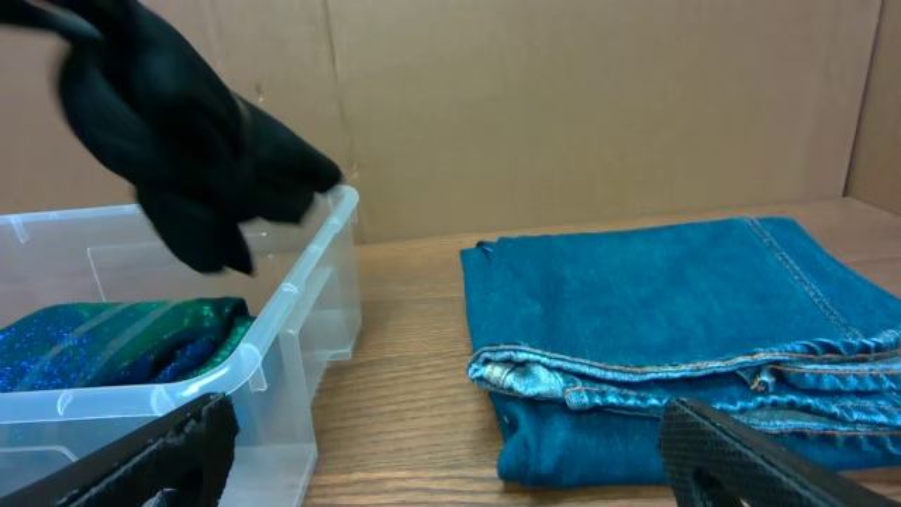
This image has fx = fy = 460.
Relative distance to fingertips: is the black garment seen at column 220, row 169 or the jeans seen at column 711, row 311 closer?
Answer:
the black garment
